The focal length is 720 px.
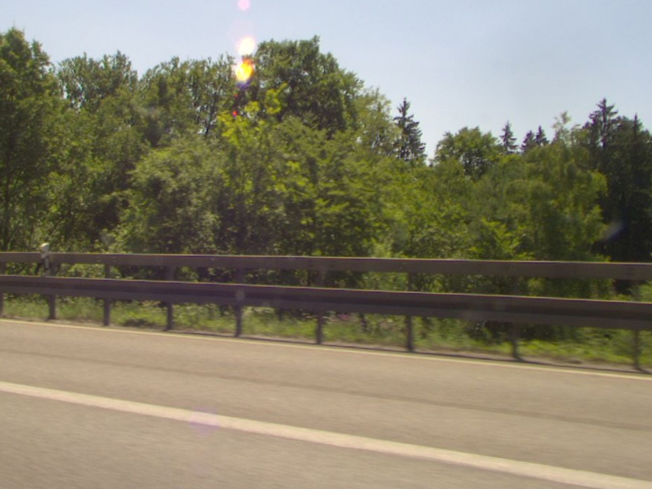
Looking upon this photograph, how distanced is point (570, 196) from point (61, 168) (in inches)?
895

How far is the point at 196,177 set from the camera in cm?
1873

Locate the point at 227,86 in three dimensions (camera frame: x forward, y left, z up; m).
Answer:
(49.28, 6.84, 10.51)

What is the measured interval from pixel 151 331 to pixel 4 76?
14.2m

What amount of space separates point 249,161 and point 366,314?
1185 cm

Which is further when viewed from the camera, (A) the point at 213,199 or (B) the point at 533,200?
(B) the point at 533,200

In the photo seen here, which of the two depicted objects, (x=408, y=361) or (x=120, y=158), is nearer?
(x=408, y=361)

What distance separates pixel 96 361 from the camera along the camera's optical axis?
325 inches

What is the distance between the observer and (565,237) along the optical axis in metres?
35.8

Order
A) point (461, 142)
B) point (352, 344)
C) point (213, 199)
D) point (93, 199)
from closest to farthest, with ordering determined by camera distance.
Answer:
point (352, 344)
point (213, 199)
point (93, 199)
point (461, 142)

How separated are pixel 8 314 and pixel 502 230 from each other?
26.0 metres

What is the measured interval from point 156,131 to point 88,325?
542 inches

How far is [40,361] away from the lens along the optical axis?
8.11m

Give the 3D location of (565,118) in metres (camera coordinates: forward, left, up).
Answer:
(34.51, -10.63, 5.52)

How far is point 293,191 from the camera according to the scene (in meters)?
19.7

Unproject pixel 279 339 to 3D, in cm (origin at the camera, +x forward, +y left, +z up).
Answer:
(1077, 71, -136)

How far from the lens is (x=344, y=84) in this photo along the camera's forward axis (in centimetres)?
4466

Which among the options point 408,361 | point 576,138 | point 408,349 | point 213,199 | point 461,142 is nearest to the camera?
point 408,361

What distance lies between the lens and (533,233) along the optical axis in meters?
38.5

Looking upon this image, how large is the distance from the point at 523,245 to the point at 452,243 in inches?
251

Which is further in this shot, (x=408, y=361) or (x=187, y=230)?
(x=187, y=230)

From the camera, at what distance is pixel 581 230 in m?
34.2

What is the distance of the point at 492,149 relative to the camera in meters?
56.0
